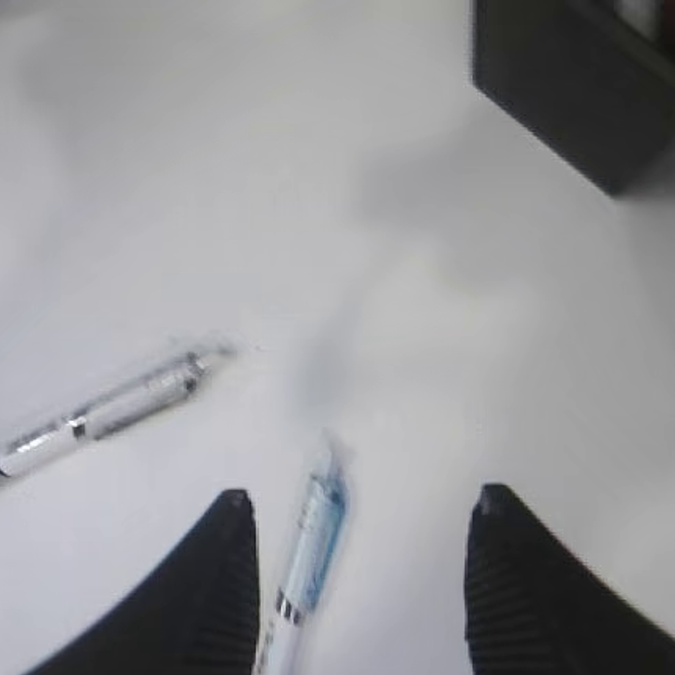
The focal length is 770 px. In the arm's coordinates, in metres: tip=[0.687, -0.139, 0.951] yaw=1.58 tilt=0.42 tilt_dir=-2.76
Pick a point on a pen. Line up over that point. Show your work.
Pen: pixel (322, 514)
Going straight down, the gripper lands at: (419, 399)
Error right in the picture ≈ -0.033 m
Error up in the picture ≈ -0.040 m
Picture right, in the arm's axes = (cos(yaw), sin(yaw)) = (cos(1.58), sin(1.58)) = (-0.009, 1.000)
Picture up, in the arm's axes = (-sin(yaw), cos(yaw)) = (-1.000, -0.009)
Move = error right · picture right + error up · picture up = -0.033 · (-0.009, 1.000) + (-0.040) · (-1.000, -0.009) = (0.040, -0.033) m
Goal = tip + move = (0.687, -0.139) + (0.040, -0.033) = (0.727, -0.172) m
Distance to move = √(0.040² + (-0.033)²) = 0.052 m
Lined up before the move (within 0.02 m)? 0.052 ≥ 0.02, so no
